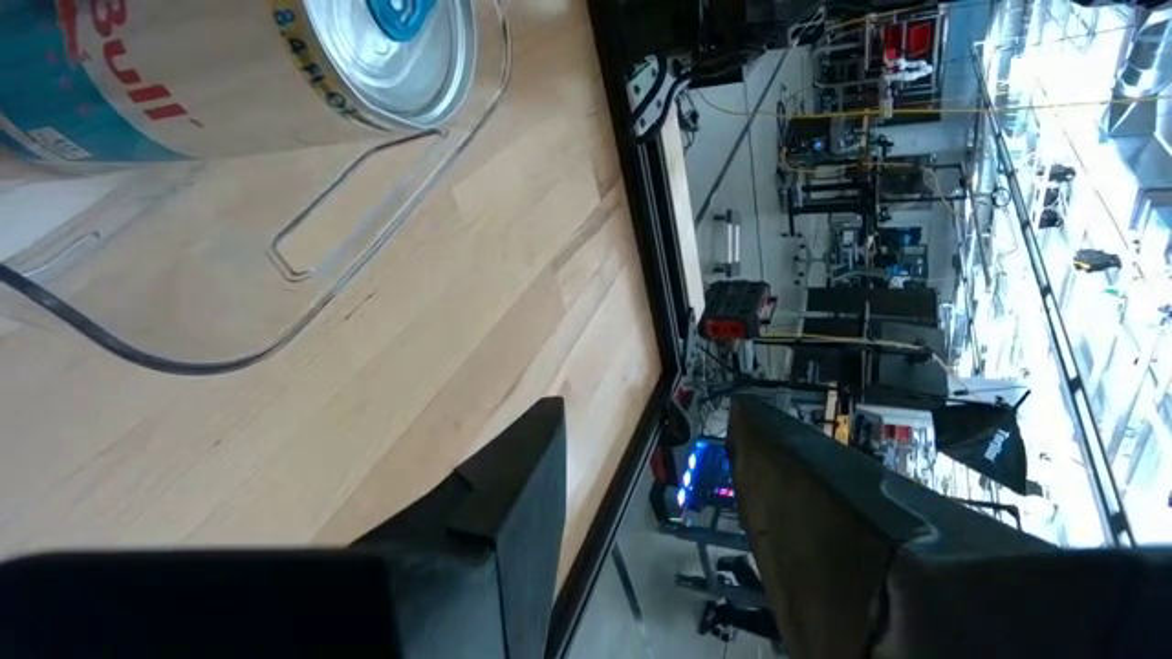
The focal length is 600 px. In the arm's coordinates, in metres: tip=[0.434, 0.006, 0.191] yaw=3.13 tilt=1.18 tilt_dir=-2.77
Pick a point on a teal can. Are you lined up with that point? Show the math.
Teal can: at (367, 44)
Where the gripper would land if lowered straight down: (53, 387)
Error right in the picture ≈ -0.009 m (measured parallel to the ground, though from here the point appears right of the landing spot)
Error up in the picture ≈ 0.078 m
Picture right, in the arm's axes = (cos(yaw), sin(yaw)) = (cos(3.13), sin(3.13)) = (-1.000, 0.012)
Picture up, in the arm's axes = (-sin(yaw), cos(yaw)) = (-0.012, -1.000)
Move = error right × picture right + error up × picture up = -0.009 × (-1.000, 0.012) + 0.078 × (-0.012, -1.000) = (0.008, -0.078) m
Target = tip + move = (0.434, 0.006) + (0.008, -0.078) = (0.442, -0.072) m
Distance to move = √(0.008² + (-0.078)²) = 0.078 m
Lined up (within 0.02 m)? 0.078 ≥ 0.02, so no
